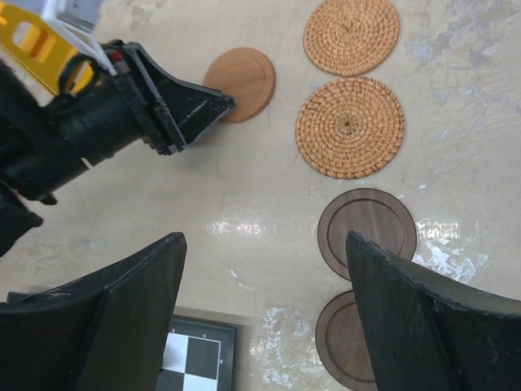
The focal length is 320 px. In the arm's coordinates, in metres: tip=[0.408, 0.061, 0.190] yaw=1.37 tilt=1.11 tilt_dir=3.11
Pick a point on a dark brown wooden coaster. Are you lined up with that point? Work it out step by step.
Dark brown wooden coaster: pixel (371, 212)
Where the gripper would land if lowered vertically: (321, 254)
Offset right in the image ≈ 0.049 m
Offset up in the image ≈ 0.039 m
Image right, in the arm's axes = (cos(yaw), sin(yaw)) = (cos(1.37), sin(1.37)) = (0.199, 0.980)
Image up, in the arm's axes = (-sin(yaw), cos(yaw)) = (-0.980, 0.199)
Move = offset right * image right + offset up * image up = 0.049 * (0.199, 0.980) + 0.039 * (-0.980, 0.199) = (-0.028, 0.056) m
Target = tip + move = (0.408, 0.061) + (-0.028, 0.056) = (0.380, 0.117) m
Length of the move = sqrt((-0.028)^2 + 0.056^2) = 0.063 m
Lined up (within 0.02 m)? 0.063 >= 0.02, so no
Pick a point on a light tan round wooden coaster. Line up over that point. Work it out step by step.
Light tan round wooden coaster: pixel (241, 72)
Where the gripper would land if lowered vertically: (321, 254)
Offset right in the image ≈ -0.085 m
Offset up in the image ≈ 0.208 m
Image right, in the arm's axes = (cos(yaw), sin(yaw)) = (cos(1.37), sin(1.37)) = (0.199, 0.980)
Image up, in the arm's axes = (-sin(yaw), cos(yaw)) = (-0.980, 0.199)
Move = offset right * image right + offset up * image up = -0.085 * (0.199, 0.980) + 0.208 * (-0.980, 0.199) = (-0.221, -0.042) m
Target = tip + move = (0.408, 0.061) + (-0.221, -0.042) = (0.187, 0.019) m
Length of the move = sqrt((-0.221)^2 + (-0.042)^2) = 0.225 m
Lined up before the move (within 0.02 m)? 0.225 >= 0.02, so no
